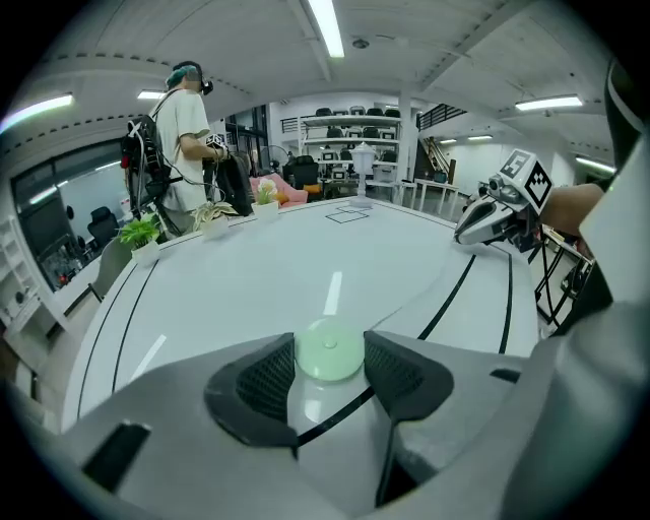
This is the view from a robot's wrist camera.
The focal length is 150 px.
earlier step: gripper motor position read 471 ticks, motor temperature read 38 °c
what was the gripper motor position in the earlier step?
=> the gripper motor position was 471 ticks.
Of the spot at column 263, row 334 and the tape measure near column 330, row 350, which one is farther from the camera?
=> the spot at column 263, row 334
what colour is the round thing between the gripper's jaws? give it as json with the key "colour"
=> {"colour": "light green"}
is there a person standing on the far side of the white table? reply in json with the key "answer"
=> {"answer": "yes"}
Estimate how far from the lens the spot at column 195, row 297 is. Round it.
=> about 0.16 meters
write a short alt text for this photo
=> wrist view of a gripper over a white table
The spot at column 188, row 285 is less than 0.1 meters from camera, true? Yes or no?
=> no
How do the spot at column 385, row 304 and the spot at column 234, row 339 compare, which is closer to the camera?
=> the spot at column 234, row 339
